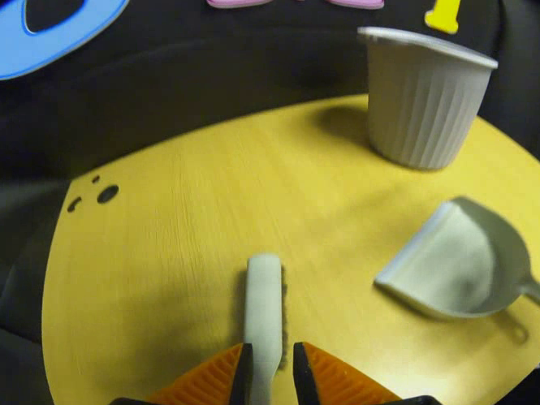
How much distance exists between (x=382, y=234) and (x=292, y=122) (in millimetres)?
334

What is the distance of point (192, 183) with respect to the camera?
1.382ft

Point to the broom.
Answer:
[263,299]

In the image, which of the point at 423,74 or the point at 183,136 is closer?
the point at 423,74

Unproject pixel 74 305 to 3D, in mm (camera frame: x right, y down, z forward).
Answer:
(-284, 158, 267)

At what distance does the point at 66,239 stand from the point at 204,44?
17.99 inches

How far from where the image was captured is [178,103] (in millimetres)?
434

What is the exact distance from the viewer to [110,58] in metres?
0.306

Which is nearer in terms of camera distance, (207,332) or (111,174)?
(207,332)

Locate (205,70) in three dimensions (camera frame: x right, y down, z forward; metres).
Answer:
(-0.110, -0.268, 0.393)

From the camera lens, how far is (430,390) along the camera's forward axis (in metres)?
0.152

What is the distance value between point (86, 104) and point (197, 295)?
0.418 meters

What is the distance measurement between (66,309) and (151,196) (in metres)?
0.257

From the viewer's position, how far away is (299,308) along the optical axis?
24.8cm

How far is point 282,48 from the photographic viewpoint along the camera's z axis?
39.7 centimetres

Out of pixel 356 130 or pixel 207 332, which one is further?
pixel 356 130

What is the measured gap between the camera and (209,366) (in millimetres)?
110

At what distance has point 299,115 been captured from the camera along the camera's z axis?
0.536m
